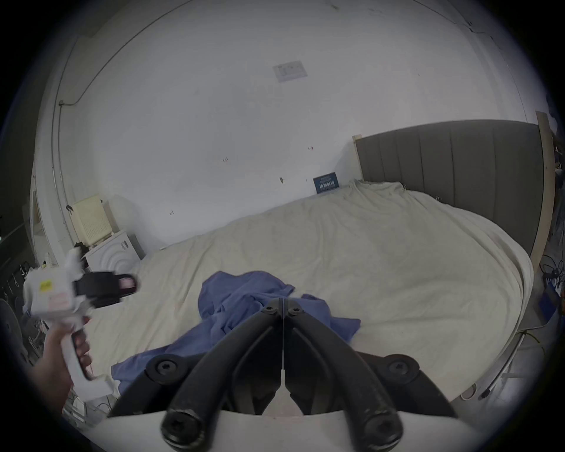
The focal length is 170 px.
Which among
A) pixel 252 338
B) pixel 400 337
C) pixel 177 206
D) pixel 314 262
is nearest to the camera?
pixel 252 338

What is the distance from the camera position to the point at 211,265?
63.3 centimetres

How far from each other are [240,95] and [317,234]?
1.127 metres

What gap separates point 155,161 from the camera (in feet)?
3.564

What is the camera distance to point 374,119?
101.2 cm

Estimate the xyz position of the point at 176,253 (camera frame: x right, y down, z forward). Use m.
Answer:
(-0.714, 0.182, 0.971)

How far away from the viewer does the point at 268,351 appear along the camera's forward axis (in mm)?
72

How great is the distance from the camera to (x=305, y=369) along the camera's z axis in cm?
6.2

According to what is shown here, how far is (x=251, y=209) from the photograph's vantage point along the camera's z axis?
125.4cm

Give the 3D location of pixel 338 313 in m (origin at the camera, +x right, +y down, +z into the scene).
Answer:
(0.112, 0.173, 0.291)

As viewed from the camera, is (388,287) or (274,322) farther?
(388,287)

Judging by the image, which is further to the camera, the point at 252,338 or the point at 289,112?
the point at 289,112

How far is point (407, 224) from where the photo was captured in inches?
16.56

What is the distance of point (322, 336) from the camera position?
2.57 inches

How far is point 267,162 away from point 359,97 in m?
0.908

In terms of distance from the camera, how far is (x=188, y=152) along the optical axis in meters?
1.084

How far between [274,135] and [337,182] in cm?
57.4

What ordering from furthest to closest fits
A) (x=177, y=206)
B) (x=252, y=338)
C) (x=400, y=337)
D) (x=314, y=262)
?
1. (x=177, y=206)
2. (x=314, y=262)
3. (x=400, y=337)
4. (x=252, y=338)

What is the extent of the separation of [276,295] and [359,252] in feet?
0.817

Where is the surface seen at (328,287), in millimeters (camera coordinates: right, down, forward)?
(106, 142, 359)

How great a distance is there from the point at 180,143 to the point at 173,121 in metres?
0.221

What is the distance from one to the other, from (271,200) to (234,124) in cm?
63.5

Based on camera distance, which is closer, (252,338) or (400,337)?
(252,338)
